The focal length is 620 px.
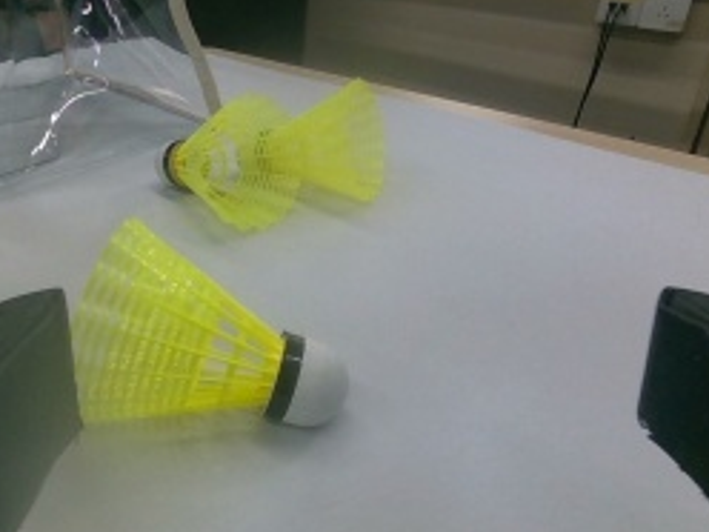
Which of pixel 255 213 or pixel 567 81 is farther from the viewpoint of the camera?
pixel 567 81

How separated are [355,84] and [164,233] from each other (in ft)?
0.428

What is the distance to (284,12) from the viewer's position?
4.172 ft

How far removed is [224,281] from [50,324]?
0.191 metres

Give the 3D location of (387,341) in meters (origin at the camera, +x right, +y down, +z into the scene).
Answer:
(0.012, 0.029, 0.236)

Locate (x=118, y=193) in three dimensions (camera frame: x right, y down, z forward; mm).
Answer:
(-130, -40, 332)

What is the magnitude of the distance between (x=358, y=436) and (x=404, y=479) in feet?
0.066

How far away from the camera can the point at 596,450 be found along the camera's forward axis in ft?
0.645

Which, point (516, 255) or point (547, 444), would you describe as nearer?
point (547, 444)

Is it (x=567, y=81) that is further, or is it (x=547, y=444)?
(x=567, y=81)

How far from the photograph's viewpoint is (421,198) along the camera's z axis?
0.346m

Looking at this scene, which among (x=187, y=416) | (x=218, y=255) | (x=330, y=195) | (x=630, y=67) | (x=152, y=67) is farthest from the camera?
(x=630, y=67)

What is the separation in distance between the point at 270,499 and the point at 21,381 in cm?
11.7

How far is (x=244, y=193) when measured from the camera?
329 mm

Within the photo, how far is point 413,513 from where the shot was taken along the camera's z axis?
0.563 feet

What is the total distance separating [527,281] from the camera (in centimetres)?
27.9

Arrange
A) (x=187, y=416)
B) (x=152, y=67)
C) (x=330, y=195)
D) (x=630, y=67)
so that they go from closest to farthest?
1. (x=187, y=416)
2. (x=330, y=195)
3. (x=152, y=67)
4. (x=630, y=67)

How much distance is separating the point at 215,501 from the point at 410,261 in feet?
0.498

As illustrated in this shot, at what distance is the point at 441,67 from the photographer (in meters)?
1.650

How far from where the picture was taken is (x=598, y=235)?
1.053 feet

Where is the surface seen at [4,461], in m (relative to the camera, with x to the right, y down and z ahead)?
(-0.037, 0.021, 0.063)

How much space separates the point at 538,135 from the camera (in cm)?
44.9

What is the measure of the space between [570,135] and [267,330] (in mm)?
408
